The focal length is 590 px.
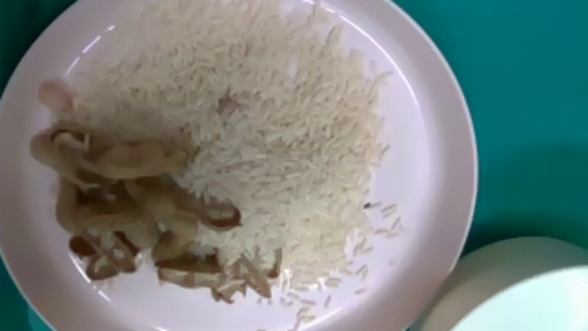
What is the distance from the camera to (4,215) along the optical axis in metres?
0.21

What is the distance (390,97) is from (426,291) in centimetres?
8.5

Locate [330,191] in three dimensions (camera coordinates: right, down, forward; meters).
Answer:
(0.014, 0.011, 0.237)

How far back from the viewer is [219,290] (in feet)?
0.78

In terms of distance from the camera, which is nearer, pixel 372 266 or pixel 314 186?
pixel 314 186

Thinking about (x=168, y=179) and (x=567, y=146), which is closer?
(x=168, y=179)

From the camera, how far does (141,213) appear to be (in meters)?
0.22

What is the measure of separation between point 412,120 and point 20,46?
146 millimetres

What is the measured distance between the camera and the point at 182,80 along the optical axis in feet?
0.70

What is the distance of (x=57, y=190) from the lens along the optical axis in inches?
8.80

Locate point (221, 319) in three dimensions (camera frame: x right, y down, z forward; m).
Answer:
(-0.032, 0.068, 0.258)

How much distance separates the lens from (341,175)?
23.6 centimetres

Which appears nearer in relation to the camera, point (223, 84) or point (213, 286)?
point (223, 84)

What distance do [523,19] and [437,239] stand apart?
9.3 centimetres

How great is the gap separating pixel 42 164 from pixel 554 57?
20.4 centimetres

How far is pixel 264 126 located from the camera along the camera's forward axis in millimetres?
222

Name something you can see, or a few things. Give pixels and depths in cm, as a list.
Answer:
- rice [233, 117]: 21.9 cm
- white plate [435, 182]: 24.2 cm
- beige food scraps [135, 208]: 21.7 cm
- teal tray [563, 19]: 23.6 cm

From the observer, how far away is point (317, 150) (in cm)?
22.9
